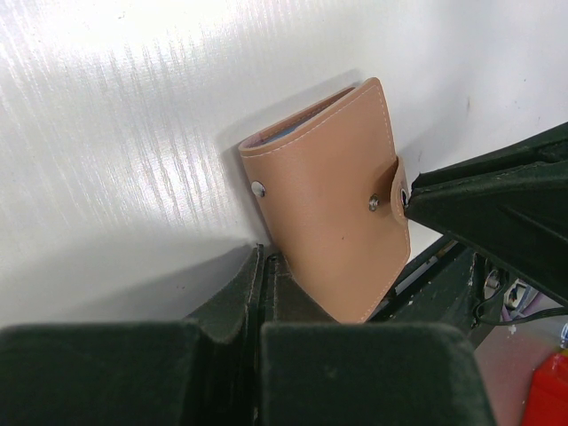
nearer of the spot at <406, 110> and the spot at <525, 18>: the spot at <406, 110>
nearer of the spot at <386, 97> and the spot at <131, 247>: the spot at <131, 247>
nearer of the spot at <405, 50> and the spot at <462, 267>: the spot at <405, 50>
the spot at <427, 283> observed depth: 26.2 centimetres
